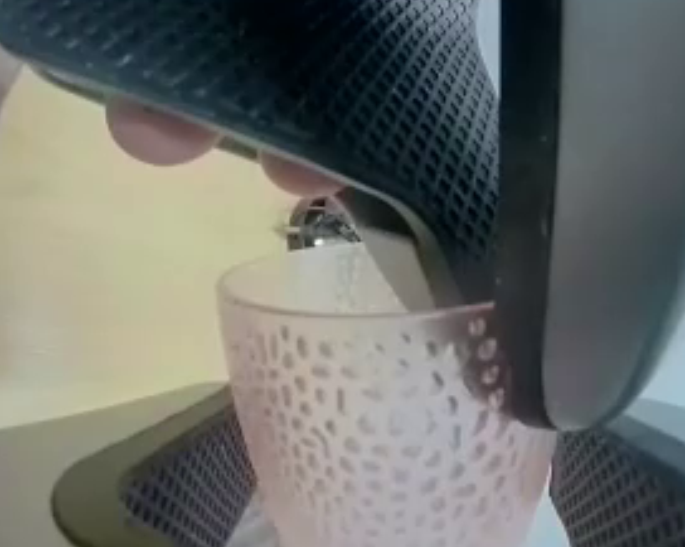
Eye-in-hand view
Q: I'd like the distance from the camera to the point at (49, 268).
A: Approximately 24.5 cm.
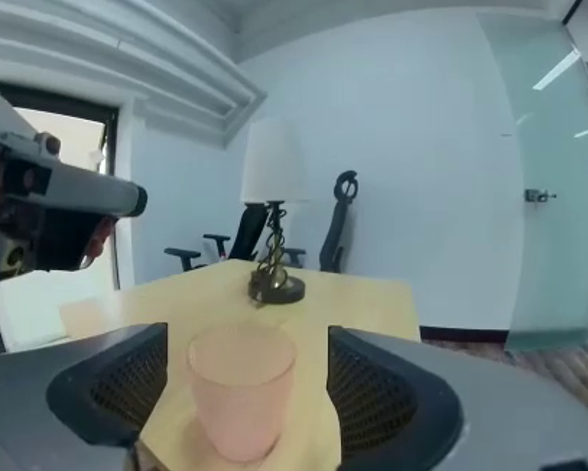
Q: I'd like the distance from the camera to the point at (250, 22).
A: Approximately 172.4 cm.
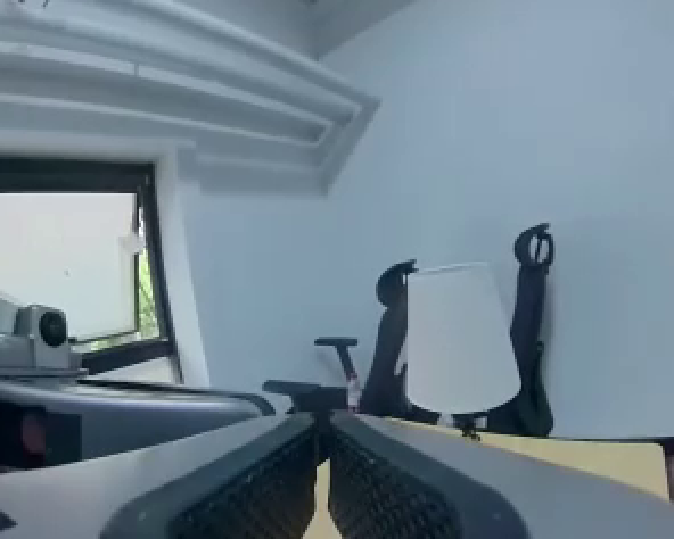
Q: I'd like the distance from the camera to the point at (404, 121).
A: Approximately 170.9 cm.
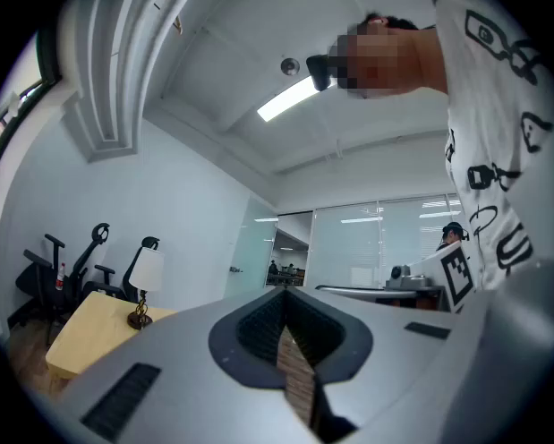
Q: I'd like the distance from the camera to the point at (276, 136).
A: Approximately 231.6 cm.
